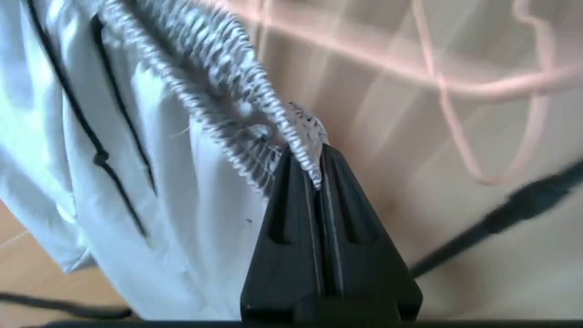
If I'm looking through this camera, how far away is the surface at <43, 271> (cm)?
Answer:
The depth is 85.0 centimetres.
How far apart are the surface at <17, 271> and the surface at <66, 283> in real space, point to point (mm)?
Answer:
Approximately 144 millimetres.
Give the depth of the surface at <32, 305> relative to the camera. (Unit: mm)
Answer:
Somewhere near 799 millimetres.
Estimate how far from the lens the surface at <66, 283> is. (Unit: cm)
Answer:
It's roughly 84.3 centimetres from the lens.
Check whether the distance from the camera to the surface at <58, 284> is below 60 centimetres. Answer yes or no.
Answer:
no
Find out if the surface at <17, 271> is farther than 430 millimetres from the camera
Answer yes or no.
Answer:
yes
